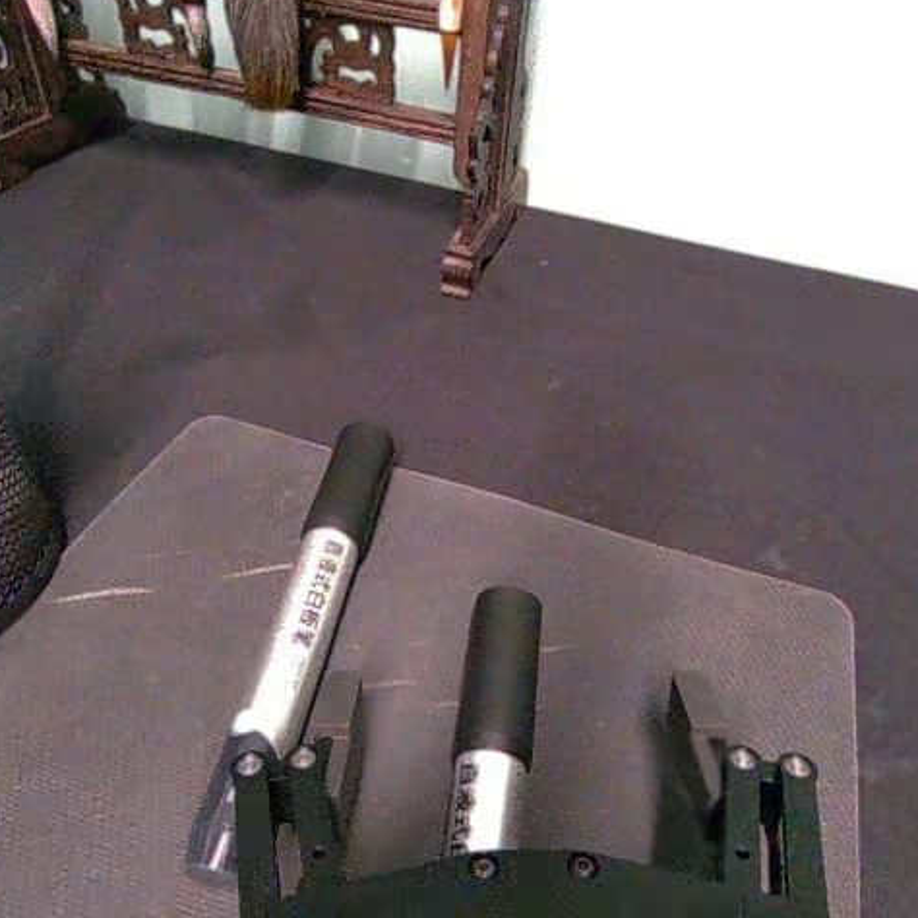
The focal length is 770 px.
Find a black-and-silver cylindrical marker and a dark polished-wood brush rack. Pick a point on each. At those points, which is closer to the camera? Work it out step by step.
Black-and-silver cylindrical marker: pixel (492, 754), depth ≈ 17.1 cm
Dark polished-wood brush rack: pixel (49, 103), depth ≈ 40.0 cm
Comparison: 17.1 < 40.0
Closer to the camera: black-and-silver cylindrical marker
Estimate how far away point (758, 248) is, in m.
0.387
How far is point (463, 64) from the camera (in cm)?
31.9
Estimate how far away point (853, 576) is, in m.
0.243
